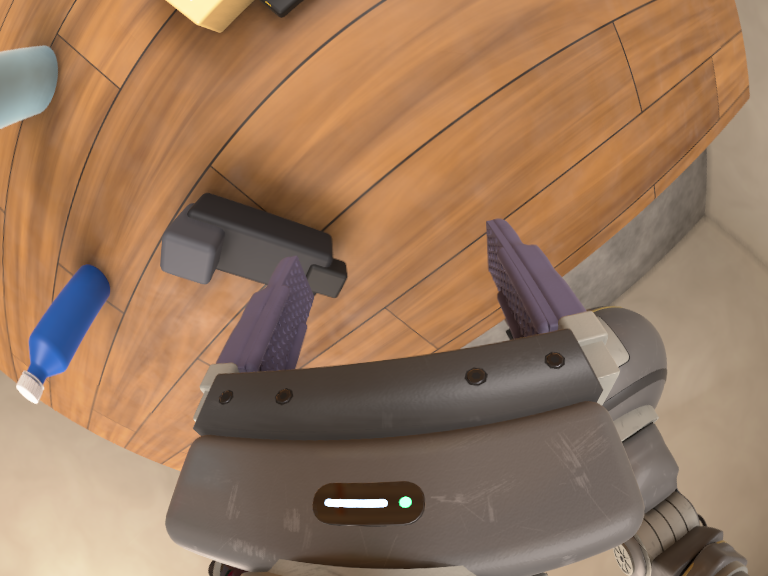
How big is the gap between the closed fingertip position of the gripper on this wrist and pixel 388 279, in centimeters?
17.6

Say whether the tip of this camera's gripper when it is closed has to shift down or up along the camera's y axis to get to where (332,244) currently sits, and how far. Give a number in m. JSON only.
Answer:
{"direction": "up", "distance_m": 0.026}

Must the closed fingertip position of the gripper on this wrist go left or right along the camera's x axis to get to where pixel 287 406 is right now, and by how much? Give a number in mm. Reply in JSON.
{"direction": "left", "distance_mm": 27}

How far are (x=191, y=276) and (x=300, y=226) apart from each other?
0.346 ft

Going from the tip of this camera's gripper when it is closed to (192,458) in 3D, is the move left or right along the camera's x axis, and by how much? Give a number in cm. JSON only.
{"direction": "left", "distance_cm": 4.9}

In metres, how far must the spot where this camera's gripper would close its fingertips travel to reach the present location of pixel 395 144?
0.14

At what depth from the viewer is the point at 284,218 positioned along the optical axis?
0.26m

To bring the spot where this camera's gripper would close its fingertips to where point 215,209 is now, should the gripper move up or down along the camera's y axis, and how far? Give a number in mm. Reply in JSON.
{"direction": "up", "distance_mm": 50}

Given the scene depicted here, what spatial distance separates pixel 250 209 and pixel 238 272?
5.6cm

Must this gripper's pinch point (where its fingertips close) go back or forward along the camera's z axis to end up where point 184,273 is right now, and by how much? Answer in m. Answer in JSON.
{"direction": "forward", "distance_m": 0.043}

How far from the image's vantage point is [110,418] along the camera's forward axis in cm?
44.0

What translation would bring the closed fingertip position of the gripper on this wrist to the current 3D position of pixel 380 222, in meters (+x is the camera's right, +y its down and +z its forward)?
(-0.008, -0.048, 0.132)

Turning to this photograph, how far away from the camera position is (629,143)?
0.26 meters

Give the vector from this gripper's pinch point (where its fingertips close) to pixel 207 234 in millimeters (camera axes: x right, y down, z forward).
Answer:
(-136, -26, 45)

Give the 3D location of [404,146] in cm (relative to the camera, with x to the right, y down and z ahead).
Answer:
(1.8, -12.1, 24.1)

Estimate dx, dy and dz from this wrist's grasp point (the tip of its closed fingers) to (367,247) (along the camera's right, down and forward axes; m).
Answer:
(-0.021, -0.026, 0.147)

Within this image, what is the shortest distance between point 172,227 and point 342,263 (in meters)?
0.15

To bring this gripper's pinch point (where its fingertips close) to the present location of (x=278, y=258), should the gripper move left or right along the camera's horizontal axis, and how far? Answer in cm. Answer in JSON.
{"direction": "left", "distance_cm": 9.1}

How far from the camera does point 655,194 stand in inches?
12.18

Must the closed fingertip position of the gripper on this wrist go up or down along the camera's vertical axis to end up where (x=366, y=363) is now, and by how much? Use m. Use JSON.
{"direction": "down", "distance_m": 0.031}
